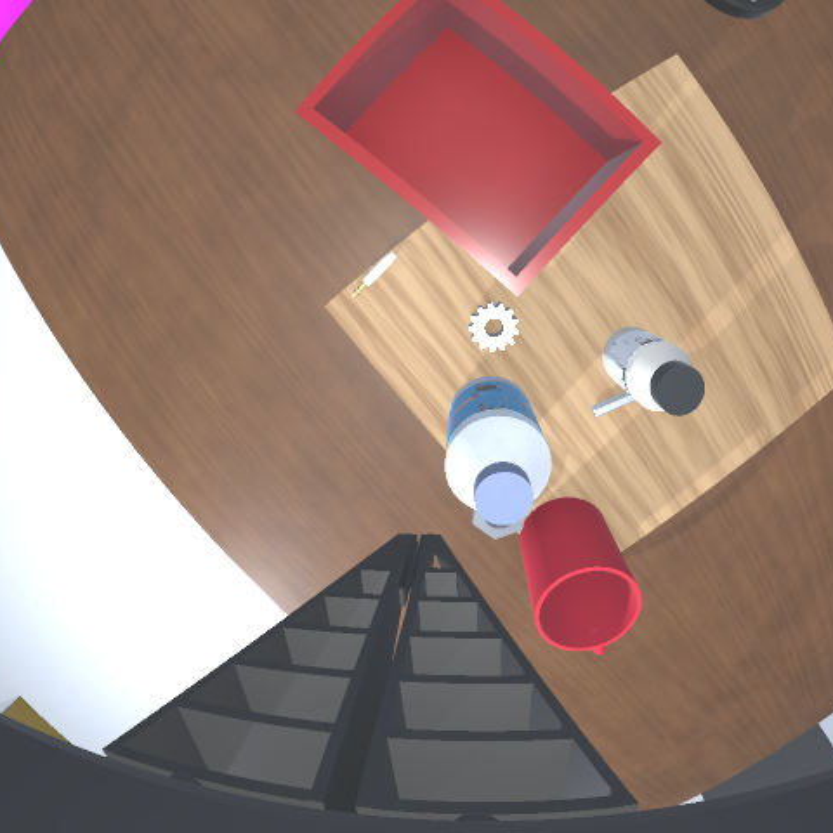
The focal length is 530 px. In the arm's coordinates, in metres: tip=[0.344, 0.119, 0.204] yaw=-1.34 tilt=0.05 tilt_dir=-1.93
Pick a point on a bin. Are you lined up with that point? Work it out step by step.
Bin: at (481, 129)
Spot straight below the gripper: (445, 356)
Gap right in the picture ~ 0.025 m
Gap up in the picture ~ 0.160 m
Picture right, in the arm's axes = (cos(yaw), sin(yaw)) = (cos(-1.34), sin(-1.34)) = (0.229, -0.973)
Picture up, in the arm's axes = (-sin(yaw), cos(yaw)) = (0.973, 0.229)
Move = gap right * picture right + gap up * picture up = 0.025 * (0.229, -0.973) + 0.160 * (0.973, 0.229) = (0.161, 0.012) m
Goal = tip + move = (0.344, 0.119) + (0.161, 0.012) = (0.505, 0.131) m
Distance to move = sqrt(0.161**2 + 0.012**2) = 0.161 m
Lined up (within 0.02 m)? 0.161 >= 0.02, so no
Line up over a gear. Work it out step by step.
Gear: at (493, 337)
Spot straight below the gripper: (445, 356)
Gap right in the picture ~ 0.034 m
Gap up in the picture ~ 0.017 m
Picture right, in the arm's axes = (cos(yaw), sin(yaw)) = (cos(-1.34), sin(-1.34)) = (0.229, -0.973)
Picture up, in the arm's axes = (-sin(yaw), cos(yaw)) = (0.973, 0.229)
Move = gap right * picture right + gap up * picture up = 0.034 * (0.229, -0.973) + 0.017 * (0.973, 0.229) = (0.024, -0.029) m
Goal = tip + move = (0.344, 0.119) + (0.024, -0.029) = (0.368, 0.090) m
Distance to move = sqrt(0.024**2 + (-0.029)**2) = 0.038 m
Lined up before the move (within 0.02 m)? 0.038 >= 0.02, so no
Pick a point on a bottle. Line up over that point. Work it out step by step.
Bottle: at (495, 450)
Spot straight below the gripper: (445, 356)
Gap right in the picture ~ 0.030 m
Gap up in the picture ~ -0.027 m
Picture right, in the arm's axes = (cos(yaw), sin(yaw)) = (cos(-1.34), sin(-1.34)) = (0.229, -0.973)
Picture up, in the arm's axes = (-sin(yaw), cos(yaw)) = (0.973, 0.229)
Move = gap right * picture right + gap up * picture up = 0.030 * (0.229, -0.973) + (-0.027) * (0.973, 0.229) = (-0.019, -0.035) m
Goal = tip + move = (0.344, 0.119) + (-0.019, -0.035) = (0.325, 0.084) m
Distance to move = sqrt((-0.019)**2 + (-0.035)**2) = 0.040 m
Lined up before the move (within 0.02 m)? 0.040 >= 0.02, so no
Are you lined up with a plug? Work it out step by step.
Plug: at (375, 273)
Spot straight below the gripper: (445, 356)
Gap right in the picture ~ -0.046 m
Gap up in the picture ~ 0.061 m
Picture right, in the arm's axes = (cos(yaw), sin(yaw)) = (cos(-1.34), sin(-1.34)) = (0.229, -0.973)
Picture up, in the arm's axes = (-sin(yaw), cos(yaw)) = (0.973, 0.229)
Move = gap right * picture right + gap up * picture up = -0.046 * (0.229, -0.973) + 0.061 * (0.973, 0.229) = (0.049, 0.059) m
Goal = tip + move = (0.344, 0.119) + (0.049, 0.059) = (0.393, 0.178) m
Distance to move = sqrt(0.049**2 + 0.059**2) = 0.077 m
Lined up (within 0.02 m)? 0.077 >= 0.02, so no
